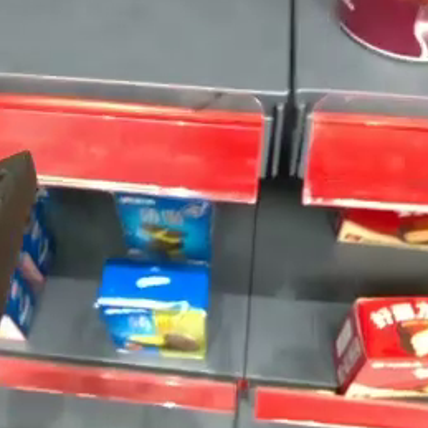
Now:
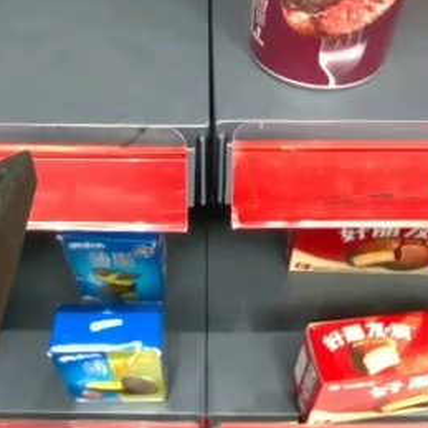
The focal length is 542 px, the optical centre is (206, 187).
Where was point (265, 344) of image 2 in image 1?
[309, 313]
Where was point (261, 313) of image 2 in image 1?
[308, 281]
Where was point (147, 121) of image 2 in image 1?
[225, 85]
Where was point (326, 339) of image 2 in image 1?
[374, 315]
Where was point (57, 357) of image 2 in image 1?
[103, 309]
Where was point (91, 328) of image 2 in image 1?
[139, 283]
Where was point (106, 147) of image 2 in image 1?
[178, 110]
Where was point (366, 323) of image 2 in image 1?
[416, 302]
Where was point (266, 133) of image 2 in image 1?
[352, 106]
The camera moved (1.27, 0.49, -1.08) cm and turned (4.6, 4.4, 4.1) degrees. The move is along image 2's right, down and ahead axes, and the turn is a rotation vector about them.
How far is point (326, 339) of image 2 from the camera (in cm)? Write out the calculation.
Same point in image 1: (374, 315)
Lens distortion: small
With the camera's turn undone = (374, 315) rotated by (-4.6, -4.4, -4.1) degrees = (343, 348)
Parallax in x = 343 - 326 = 17 px
Pixels from centre = 343 - 206 = 137 px
Depth = (focal length * move right - pixels from centre * move ahead) / parallax = (542 * 1.27 - 137 * (-1.08)) / 17 = (688.34 - (-147.96)) / 17 = 836.3 / 17 = 49.2 cm
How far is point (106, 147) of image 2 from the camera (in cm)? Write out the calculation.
Same point in image 1: (178, 110)
Lens distortion: small
With the camera's turn undone = (178, 110) rotated by (-4.6, -4.4, -4.1) degrees = (133, 157)
Parallax in x = 133 - 106 = 27 px
Pixels from centre = 133 - 206 = -73 px
Depth = (focal length * move right - pixels from centre * move ahead) / parallax = (542 * 1.27 - (-73) * (-1.08)) / 27 = (688.34 - 78.84) / 27 = 609.5 / 27 = 22.6 cm
